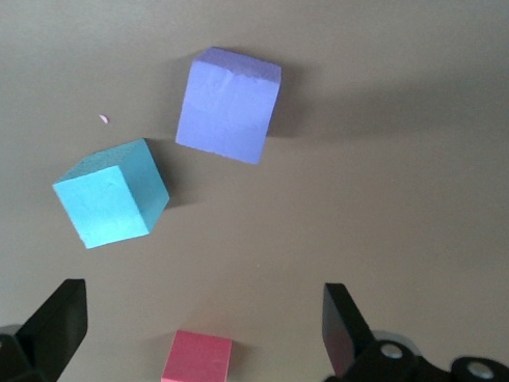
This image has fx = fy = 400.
Which side of the frame should the arm head for if it wants to touch the adjacent light-blue cube @ 111,194: right or left?
1) right 2) left
2
If the image were flipped only top to bottom, which side of the purple block @ 228,105 would the adjacent light-blue cube @ 111,194 be on, left or right?
1) right 2) left
2
